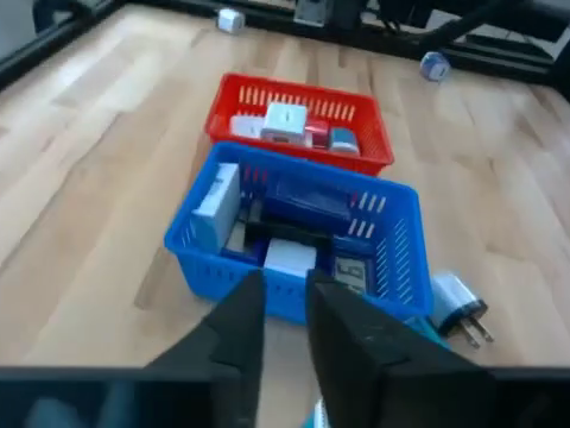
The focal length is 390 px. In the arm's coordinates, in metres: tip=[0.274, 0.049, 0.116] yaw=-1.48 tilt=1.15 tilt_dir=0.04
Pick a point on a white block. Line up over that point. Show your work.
White block: pixel (291, 256)
Going straight down, the gripper lands: below the picture
Gap right in the picture ≈ 0.030 m
Gap up in the picture ≈ 0.108 m
Picture right, in the arm's axes = (cos(yaw), sin(yaw)) = (cos(-1.48), sin(-1.48)) = (0.091, -0.996)
Picture up, in the arm's axes = (-sin(yaw), cos(yaw)) = (0.996, 0.091)
Move = gap right × picture right + gap up × picture up = 0.030 × (0.091, -0.996) + 0.108 × (0.996, 0.091) = (0.110, -0.020) m
New position = tip + move = (0.274, 0.049) + (0.110, -0.020) = (0.384, 0.029) m
Length of the move = √(0.110² + (-0.020)²) = 0.112 m
Lined up before moving (within 0.02 m)? 0.112 ≥ 0.02, so no
